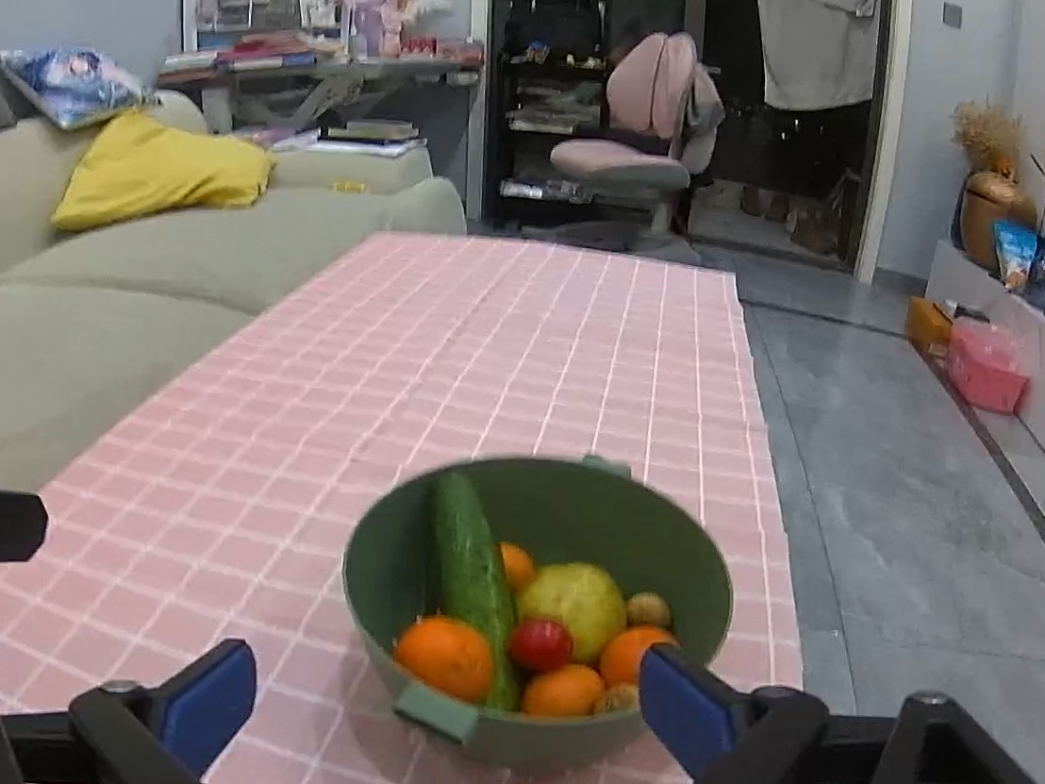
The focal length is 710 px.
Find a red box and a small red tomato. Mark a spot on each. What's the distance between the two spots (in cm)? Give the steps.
Red box: at (986, 373), depth ≈ 152.0 cm
Small red tomato: at (541, 645), depth ≈ 32.1 cm
Difference across the image ≈ 146.9 cm
Depth difference = 152.0 − 32.1 = 119.9 cm
Total distance = √(difference across the image² + depth difference²) = √(146.9² + 119.9²) = 189.6 cm
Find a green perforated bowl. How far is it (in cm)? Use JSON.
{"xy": [562, 508], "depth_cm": 41.8}
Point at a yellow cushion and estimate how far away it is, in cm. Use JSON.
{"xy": [138, 168], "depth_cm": 123.7}
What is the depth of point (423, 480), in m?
0.395
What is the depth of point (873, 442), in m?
1.408
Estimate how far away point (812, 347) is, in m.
1.842
